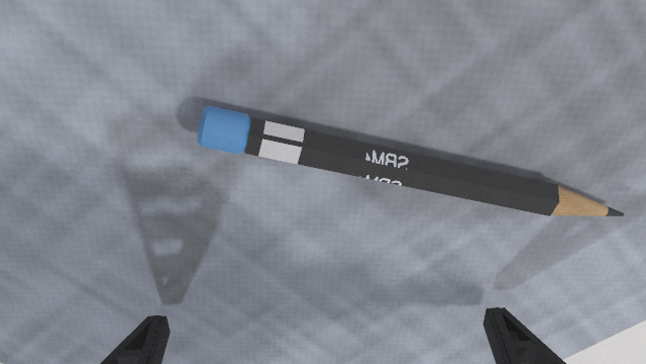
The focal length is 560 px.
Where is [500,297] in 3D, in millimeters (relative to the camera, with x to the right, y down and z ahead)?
(50, 32, 157)

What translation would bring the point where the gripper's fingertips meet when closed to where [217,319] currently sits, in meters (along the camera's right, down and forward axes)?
(-0.031, 0.002, 0.007)

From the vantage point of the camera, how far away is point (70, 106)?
0.12 meters

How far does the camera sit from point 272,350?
0.17 m

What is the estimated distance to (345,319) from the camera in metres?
0.16

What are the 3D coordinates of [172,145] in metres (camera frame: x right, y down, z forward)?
(-0.033, -0.008, 0.125)

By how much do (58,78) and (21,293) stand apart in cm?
6.8

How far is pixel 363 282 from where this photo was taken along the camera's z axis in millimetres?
152

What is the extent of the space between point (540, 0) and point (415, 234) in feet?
0.20

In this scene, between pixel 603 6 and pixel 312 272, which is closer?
pixel 603 6

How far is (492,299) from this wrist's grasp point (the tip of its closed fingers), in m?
0.05

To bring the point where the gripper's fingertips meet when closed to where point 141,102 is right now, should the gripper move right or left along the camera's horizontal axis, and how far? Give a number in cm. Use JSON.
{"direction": "left", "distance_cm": 3.9}

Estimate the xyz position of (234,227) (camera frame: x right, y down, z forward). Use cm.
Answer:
(-2.2, 1.1, 14.0)

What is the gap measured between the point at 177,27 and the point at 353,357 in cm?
11.0

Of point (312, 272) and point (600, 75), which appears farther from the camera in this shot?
point (312, 272)

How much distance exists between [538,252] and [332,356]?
0.07m

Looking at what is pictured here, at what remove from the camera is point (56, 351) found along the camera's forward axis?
0.17 meters

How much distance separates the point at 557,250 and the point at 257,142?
0.09 meters

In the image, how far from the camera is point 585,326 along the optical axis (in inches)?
6.52

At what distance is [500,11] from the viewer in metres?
0.11

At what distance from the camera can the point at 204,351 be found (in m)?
0.17

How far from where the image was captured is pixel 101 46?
111 mm

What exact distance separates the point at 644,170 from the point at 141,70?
116mm

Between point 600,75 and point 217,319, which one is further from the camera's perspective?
point 217,319
